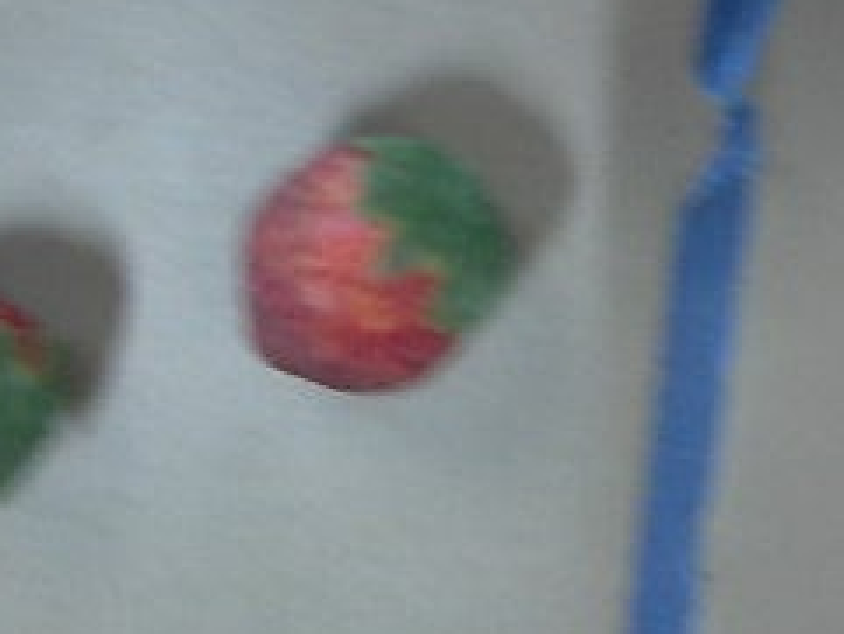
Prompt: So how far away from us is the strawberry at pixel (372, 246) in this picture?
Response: 19.0 cm

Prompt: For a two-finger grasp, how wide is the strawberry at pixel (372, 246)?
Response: 3.3 cm

